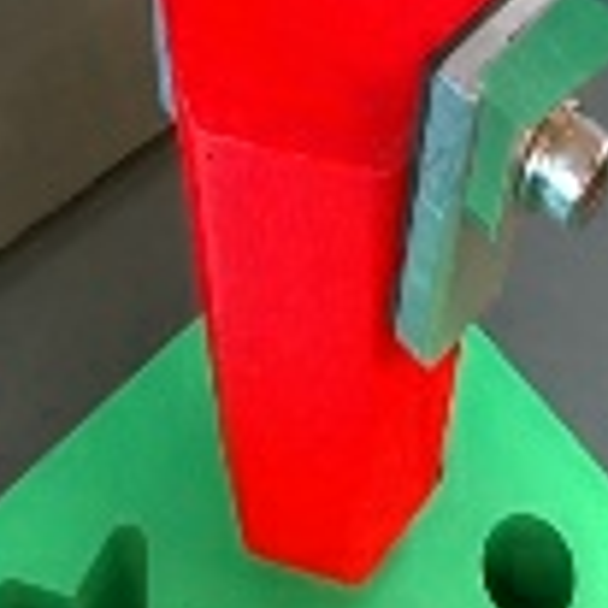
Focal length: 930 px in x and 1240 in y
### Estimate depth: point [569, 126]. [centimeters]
11.3

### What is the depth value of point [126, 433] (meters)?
0.231

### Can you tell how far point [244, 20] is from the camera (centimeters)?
13.4

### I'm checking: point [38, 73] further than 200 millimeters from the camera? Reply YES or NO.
YES.

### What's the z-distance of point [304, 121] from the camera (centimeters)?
12.4

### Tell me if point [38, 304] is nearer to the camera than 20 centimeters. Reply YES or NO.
NO.

